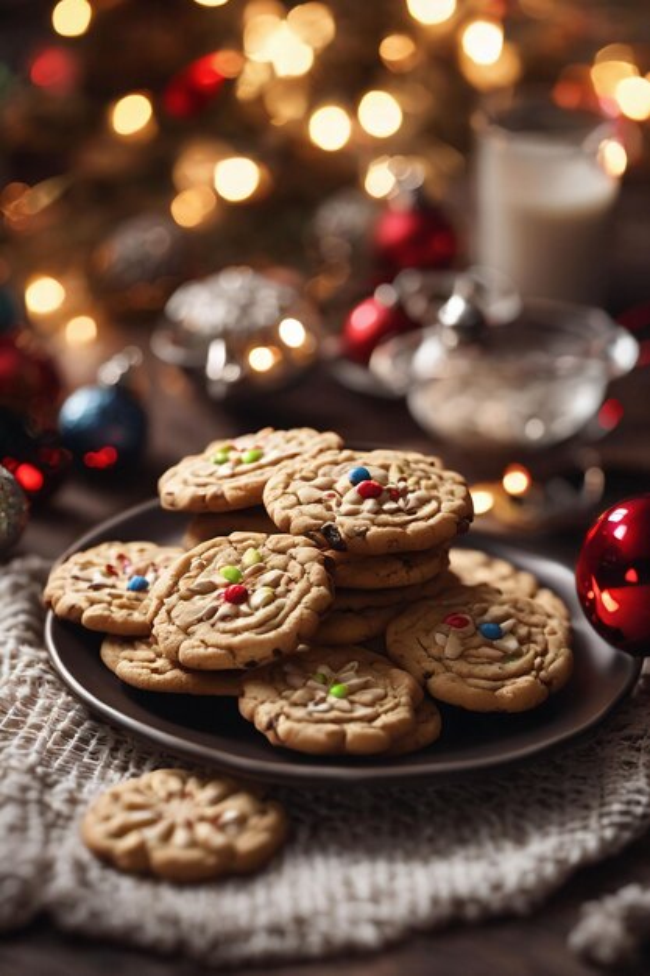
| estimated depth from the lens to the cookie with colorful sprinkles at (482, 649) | 30 inches |
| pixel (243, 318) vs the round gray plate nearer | the round gray plate |
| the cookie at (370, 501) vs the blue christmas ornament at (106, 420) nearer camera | the cookie |
